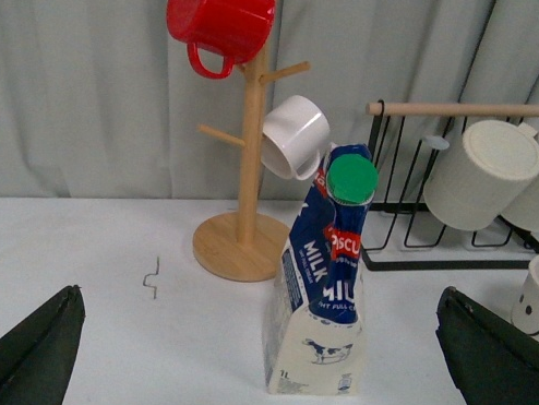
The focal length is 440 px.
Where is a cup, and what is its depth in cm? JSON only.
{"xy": [220, 11], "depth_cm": 34.4}
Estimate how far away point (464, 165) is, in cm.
42.1
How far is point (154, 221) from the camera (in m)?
0.579
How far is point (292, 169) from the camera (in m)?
0.468
